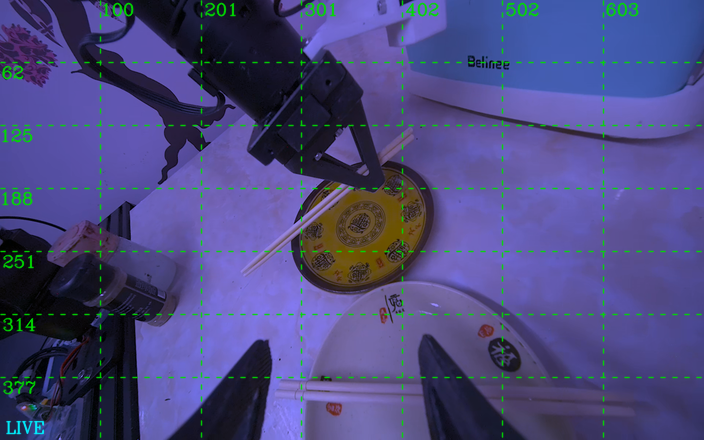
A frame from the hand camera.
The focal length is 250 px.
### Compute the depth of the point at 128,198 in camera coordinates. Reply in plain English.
Around 0.579 metres.

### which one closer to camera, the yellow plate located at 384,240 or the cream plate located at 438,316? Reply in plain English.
I'd say the cream plate.

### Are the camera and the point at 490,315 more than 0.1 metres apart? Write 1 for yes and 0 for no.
1

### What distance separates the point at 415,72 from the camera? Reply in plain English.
Close to 0.331 metres.

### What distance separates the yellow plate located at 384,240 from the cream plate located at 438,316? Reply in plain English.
Approximately 0.080 metres.

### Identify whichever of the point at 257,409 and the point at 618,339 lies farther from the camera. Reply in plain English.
The point at 618,339.

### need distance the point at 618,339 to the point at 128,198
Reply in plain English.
It's about 0.804 metres.

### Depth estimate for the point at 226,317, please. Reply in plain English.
I'd estimate 0.267 metres.

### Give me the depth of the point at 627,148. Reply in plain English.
Its depth is about 0.204 metres.

